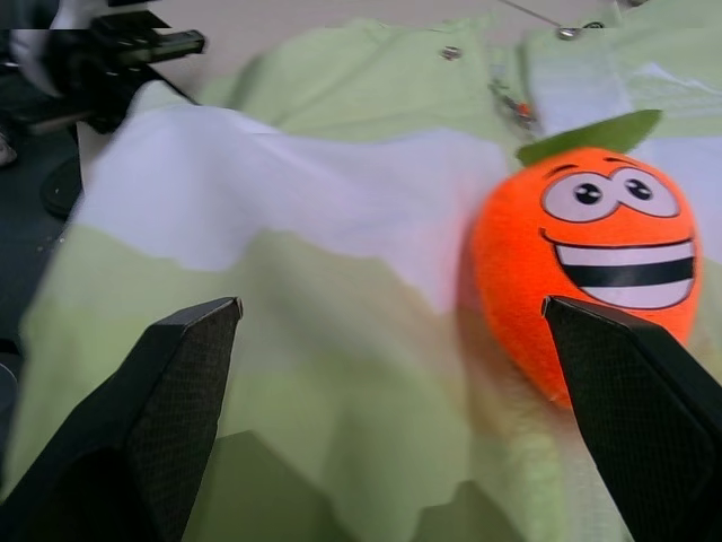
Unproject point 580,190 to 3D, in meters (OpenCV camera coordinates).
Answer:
(0.075, -0.027, 0.147)

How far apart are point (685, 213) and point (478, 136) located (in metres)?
0.112

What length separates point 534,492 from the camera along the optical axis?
0.118 m

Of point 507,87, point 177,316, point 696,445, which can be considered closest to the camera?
point 696,445

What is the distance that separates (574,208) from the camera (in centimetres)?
14.2

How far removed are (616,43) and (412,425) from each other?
289mm

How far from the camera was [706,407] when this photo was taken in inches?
2.38

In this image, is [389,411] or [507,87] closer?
[389,411]

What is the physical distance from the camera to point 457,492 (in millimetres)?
117

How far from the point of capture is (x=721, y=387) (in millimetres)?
64

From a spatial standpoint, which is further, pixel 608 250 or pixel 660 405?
pixel 608 250

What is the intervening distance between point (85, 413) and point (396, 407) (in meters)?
0.082

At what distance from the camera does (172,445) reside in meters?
0.068

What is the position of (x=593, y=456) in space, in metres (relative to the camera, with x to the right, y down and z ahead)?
(0.045, 0.035, 0.083)

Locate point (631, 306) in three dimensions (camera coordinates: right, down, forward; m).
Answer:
(0.078, 0.010, 0.125)

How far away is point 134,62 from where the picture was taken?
0.876 feet

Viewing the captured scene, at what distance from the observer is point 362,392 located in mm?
127

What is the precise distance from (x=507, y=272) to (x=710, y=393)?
0.078 m

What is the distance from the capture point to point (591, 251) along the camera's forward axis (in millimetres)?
132

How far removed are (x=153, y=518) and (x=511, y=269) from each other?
11.4 centimetres

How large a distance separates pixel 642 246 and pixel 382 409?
91 millimetres

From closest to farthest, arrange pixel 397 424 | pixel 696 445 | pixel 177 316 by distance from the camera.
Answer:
1. pixel 696 445
2. pixel 177 316
3. pixel 397 424

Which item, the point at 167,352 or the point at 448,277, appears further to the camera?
the point at 448,277
